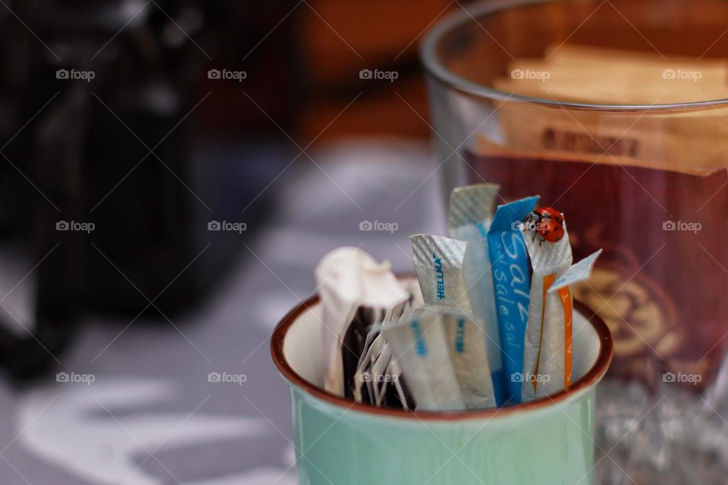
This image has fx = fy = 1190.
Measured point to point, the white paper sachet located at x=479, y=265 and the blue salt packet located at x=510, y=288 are 1.2 centimeters apart.
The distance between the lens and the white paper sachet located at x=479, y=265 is 23.7 centimeters.
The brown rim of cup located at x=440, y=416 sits 20.3 centimeters from the camera.
